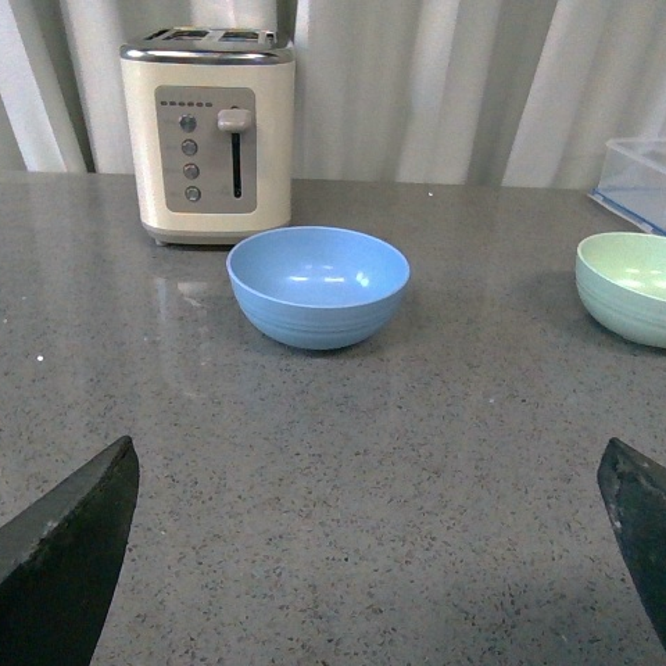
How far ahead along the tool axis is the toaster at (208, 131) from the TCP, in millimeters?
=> 431 millimeters
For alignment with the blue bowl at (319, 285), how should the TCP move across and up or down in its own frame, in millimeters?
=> left 1 millimeter, down 128 millimeters
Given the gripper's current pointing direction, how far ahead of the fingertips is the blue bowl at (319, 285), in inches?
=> 14.2 inches
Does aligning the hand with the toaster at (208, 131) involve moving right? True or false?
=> false
